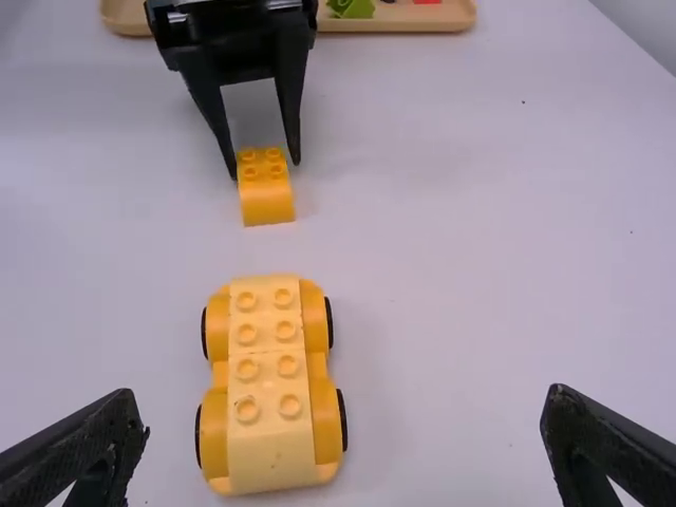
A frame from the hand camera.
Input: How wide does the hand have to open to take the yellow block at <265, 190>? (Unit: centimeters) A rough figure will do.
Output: 3cm or so.
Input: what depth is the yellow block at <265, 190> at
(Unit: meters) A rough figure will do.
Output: 0.25m or so.
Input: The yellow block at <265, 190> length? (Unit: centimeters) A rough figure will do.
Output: Around 5cm, longest side.
